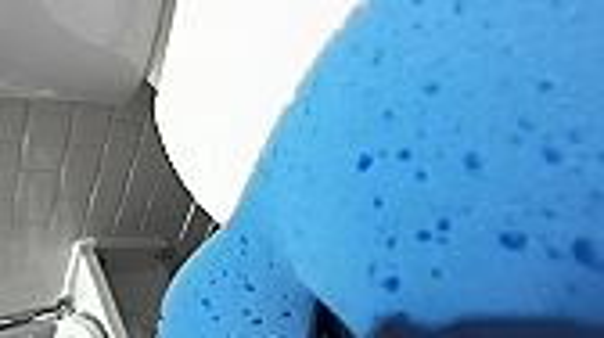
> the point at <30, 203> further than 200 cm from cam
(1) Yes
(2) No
2
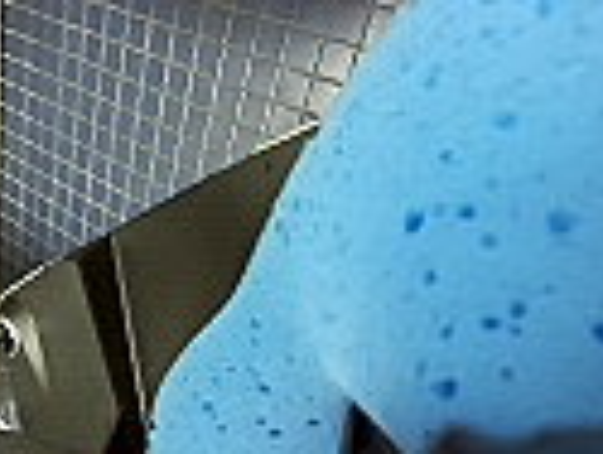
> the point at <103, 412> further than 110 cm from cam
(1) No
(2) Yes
1
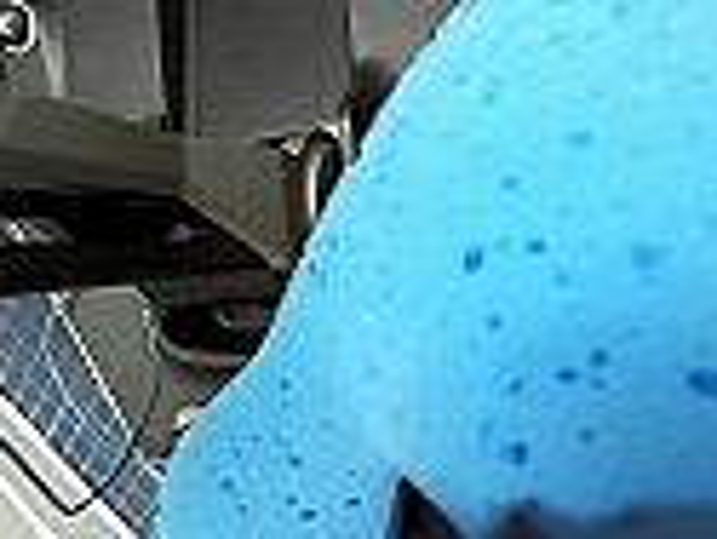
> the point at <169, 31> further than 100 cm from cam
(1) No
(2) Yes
1
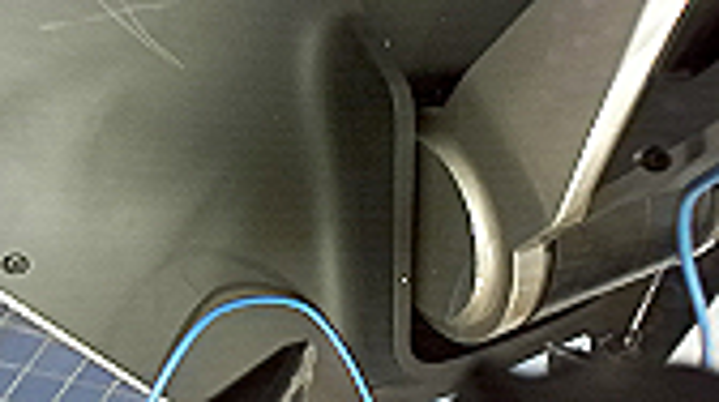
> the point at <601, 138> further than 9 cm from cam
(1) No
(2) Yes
2
